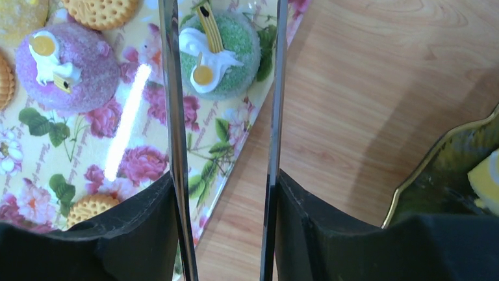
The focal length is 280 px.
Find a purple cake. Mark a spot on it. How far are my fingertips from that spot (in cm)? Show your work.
Where the fingertips would meet: pixel (214, 174), depth ≈ 14.9 cm
Purple cake: pixel (84, 50), depth ≈ 15.9 cm
Forward = object depth − fingertip depth = 15.9 − 14.9 = 1.0 cm
Right of the fingertips ≈ -7.5 cm
Down from the fingertips ≈ -6.9 cm
Straight-line distance = √(forward² + right² + down²) = √(1.0² + (-7.5)² + (-6.9)²) = 10.2 cm
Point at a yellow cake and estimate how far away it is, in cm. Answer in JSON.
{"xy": [0, 12], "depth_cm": 15.3}
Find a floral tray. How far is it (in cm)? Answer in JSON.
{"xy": [39, 157], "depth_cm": 20.3}
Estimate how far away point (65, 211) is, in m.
0.21
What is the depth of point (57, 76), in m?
0.15
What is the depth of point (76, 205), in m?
0.20
